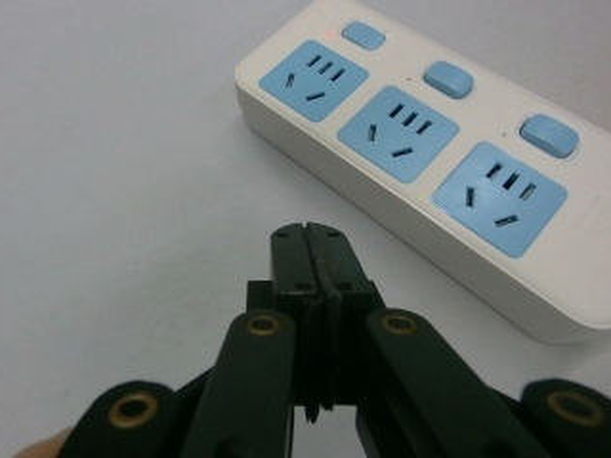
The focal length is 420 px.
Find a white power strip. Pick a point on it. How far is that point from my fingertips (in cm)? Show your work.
Where the fingertips would meet: at (306, 256), depth ≈ 11.4 cm
White power strip: at (510, 189), depth ≈ 14.3 cm
Forward = object depth − fingertip depth = 14.3 − 11.4 = 2.9 cm
Right of the fingertips ≈ 7.4 cm
Down from the fingertips ≈ -2.1 cm
Distance = √(forward² + right² + down²) = √(2.9² + 7.4² + (-2.1)²) = 8.2 cm
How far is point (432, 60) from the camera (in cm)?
17.0
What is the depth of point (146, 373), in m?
0.158
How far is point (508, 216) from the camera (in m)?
0.140
